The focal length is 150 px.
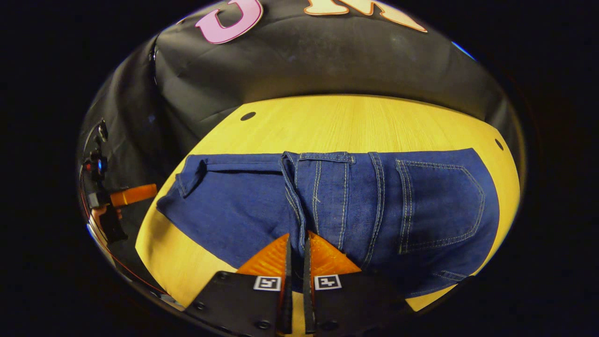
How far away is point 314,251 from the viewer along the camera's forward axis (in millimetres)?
104

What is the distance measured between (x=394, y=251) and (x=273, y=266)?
118mm

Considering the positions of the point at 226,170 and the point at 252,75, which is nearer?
the point at 226,170

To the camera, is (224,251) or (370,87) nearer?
(224,251)

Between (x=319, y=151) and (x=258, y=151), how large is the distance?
0.12m

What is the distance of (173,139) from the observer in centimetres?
61.7

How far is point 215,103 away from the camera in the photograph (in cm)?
48.8

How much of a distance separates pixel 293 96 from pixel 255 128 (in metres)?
0.19

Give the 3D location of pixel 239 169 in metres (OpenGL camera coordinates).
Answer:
(-0.097, 0.005, -0.230)

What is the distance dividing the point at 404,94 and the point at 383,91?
0.07 m

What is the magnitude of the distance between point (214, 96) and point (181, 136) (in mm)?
432

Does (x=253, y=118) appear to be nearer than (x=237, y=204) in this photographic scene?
No

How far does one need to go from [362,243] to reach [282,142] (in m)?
0.23

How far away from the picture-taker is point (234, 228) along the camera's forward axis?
0.560ft

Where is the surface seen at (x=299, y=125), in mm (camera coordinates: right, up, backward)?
(-1, 111, -304)

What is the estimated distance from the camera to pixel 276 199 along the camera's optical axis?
19.2cm

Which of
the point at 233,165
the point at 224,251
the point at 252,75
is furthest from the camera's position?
the point at 252,75

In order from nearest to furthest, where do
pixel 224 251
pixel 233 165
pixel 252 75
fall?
1. pixel 224 251
2. pixel 233 165
3. pixel 252 75

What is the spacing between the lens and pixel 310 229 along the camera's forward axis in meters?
0.14

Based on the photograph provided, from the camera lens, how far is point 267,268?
8.1cm

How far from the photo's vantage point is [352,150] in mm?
223

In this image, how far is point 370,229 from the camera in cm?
12.7

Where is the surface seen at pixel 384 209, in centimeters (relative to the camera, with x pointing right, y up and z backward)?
(8.7, -4.4, -13.4)
